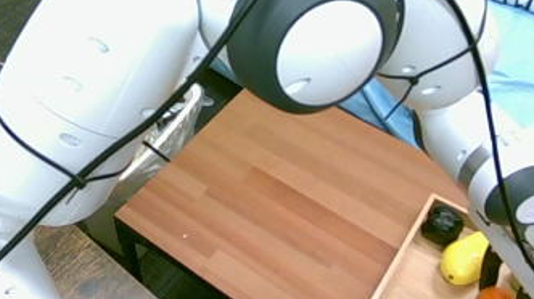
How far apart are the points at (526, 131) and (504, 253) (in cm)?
22.8
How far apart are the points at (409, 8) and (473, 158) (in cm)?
28.6
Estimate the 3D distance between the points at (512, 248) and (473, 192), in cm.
18.4
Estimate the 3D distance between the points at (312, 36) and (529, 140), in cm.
39.8
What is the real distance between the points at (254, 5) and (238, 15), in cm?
1.3
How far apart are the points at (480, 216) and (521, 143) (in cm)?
24.1
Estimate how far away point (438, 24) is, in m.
0.464
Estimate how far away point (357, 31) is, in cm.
37.9
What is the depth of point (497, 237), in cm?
82.8
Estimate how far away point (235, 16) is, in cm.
38.5
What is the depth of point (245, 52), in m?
0.380
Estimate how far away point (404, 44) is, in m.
0.475
